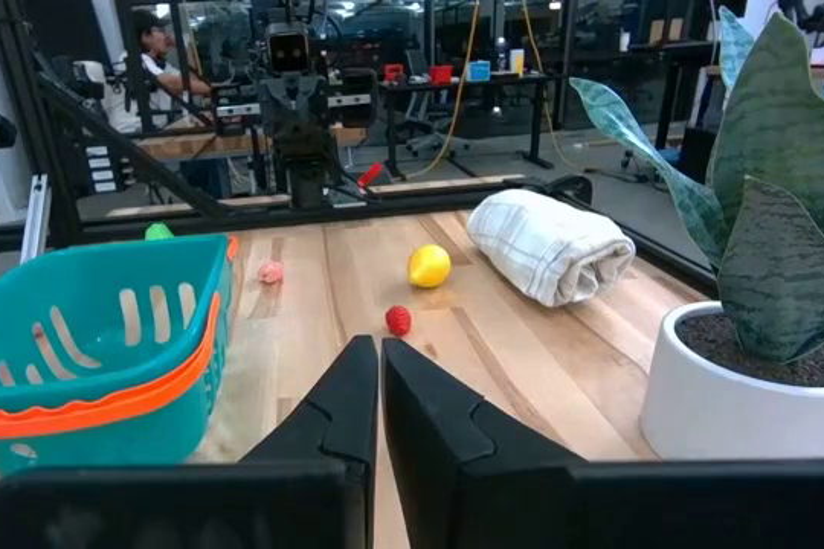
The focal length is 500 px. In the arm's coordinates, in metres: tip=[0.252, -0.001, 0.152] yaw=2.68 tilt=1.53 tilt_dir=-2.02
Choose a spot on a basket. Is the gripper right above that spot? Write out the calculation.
Basket: pixel (86, 325)
Going straight down, the gripper lands: below the picture
Gap right in the picture ≈ -0.248 m
Gap up in the picture ≈ 0.288 m
Picture right, in the arm's axes = (cos(yaw), sin(yaw)) = (cos(2.68), sin(2.68)) = (-0.895, 0.445)
Picture up, in the arm's axes = (-sin(yaw), cos(yaw)) = (-0.445, -0.895)
Move = gap right × picture right + gap up × picture up = -0.248 × (-0.895, 0.445) + 0.288 × (-0.445, -0.895) = (0.094, -0.368) m
Target = tip + move = (0.252, -0.001) + (0.094, -0.368) = (0.346, -0.369) m
Length of the move = √(0.094² + (-0.368)²) = 0.380 m
Lined up (within 0.02 m)? 0.380 ≥ 0.02, so no
